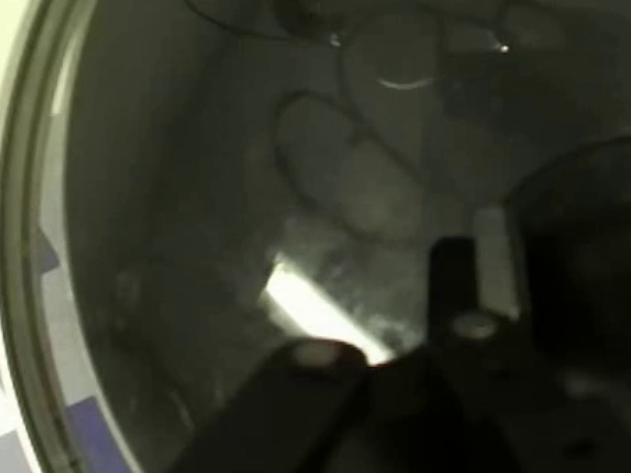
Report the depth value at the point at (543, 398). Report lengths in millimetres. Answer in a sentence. The z-distance from the camera to the point at (543, 398) is 105 millimetres.
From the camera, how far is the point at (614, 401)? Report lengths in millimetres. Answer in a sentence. In this image, the depth of the point at (614, 401) is roughly 151 millimetres.
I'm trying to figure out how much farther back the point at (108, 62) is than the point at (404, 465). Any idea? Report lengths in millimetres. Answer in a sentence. Subtracting the depth of the point at (404, 465) from that of the point at (108, 62) gives 103 millimetres.
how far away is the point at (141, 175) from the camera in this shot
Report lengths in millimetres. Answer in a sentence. The image puts the point at (141, 175) at a depth of 231 millimetres.
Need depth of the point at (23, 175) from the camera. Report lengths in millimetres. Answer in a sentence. The distance between the lens and the point at (23, 175) is 223 millimetres.
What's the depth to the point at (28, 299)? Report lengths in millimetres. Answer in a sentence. From where the picture was taken, the point at (28, 299) is about 225 millimetres away.
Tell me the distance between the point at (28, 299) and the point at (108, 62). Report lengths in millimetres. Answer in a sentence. Taking depth into account, the point at (28, 299) and the point at (108, 62) are 52 millimetres apart.
